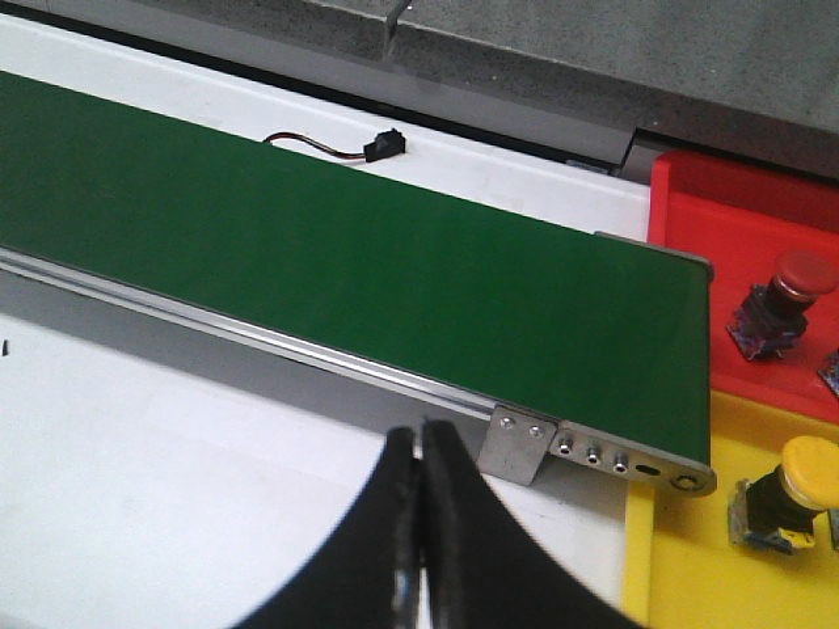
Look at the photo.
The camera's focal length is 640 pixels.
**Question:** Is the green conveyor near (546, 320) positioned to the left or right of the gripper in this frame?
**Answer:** Right, as far as I can tell.

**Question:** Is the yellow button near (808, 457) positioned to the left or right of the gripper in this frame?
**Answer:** Right, as far as I can tell.

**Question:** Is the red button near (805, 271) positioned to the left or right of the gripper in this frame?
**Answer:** Right, as far as I can tell.

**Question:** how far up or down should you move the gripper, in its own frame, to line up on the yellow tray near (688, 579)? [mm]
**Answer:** The TCP, moving up or down in the tool frame to center on the yellow tray near (688, 579), needs to go 194 mm down.

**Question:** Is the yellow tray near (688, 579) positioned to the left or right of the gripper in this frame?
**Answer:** Right, as far as I can tell.

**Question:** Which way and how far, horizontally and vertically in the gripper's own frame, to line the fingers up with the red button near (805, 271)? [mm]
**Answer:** The sideways and vertical offset from the gripper's axis to the red button near (805, 271) is 240 mm right and 56 mm down.

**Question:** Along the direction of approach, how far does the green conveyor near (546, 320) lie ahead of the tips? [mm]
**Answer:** 250 mm from the fingertips.

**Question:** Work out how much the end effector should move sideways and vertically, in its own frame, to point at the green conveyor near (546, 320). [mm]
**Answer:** It's 71 mm right and 72 mm down in the gripper's frame.

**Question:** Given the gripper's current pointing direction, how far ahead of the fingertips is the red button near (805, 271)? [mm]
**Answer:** Around 294 mm to go.

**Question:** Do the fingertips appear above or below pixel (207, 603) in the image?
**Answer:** In the image, the fingertips are above pixel (207, 603).

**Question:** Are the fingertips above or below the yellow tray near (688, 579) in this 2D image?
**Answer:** In the 2D image, the fingertips are above the yellow tray near (688, 579).

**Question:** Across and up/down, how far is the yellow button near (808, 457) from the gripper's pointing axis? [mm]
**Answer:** The alignment correction needed for the yellow button near (808, 457) in the end effector's frame is 190 mm right and 116 mm down.

